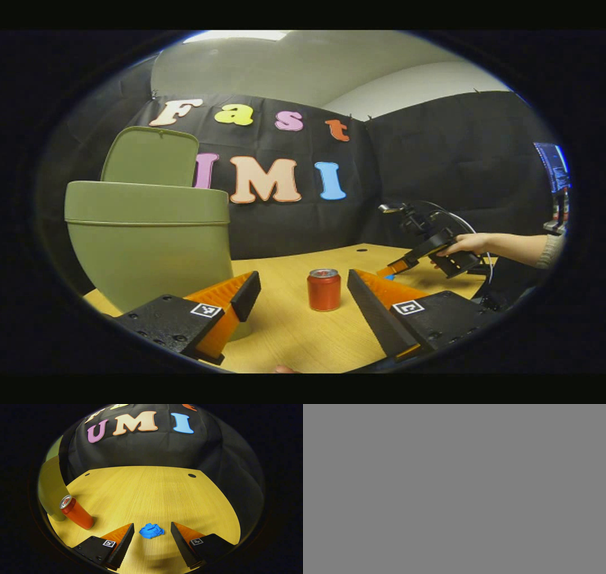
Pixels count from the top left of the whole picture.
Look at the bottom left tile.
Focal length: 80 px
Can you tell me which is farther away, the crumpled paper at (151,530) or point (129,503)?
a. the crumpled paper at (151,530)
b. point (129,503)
b
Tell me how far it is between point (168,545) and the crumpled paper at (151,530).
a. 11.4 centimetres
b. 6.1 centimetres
b
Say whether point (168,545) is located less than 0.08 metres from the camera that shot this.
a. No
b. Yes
a
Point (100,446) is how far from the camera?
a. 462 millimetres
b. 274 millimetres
a
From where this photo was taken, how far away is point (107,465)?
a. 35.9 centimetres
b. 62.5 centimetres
b
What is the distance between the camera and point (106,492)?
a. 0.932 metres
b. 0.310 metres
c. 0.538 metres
b
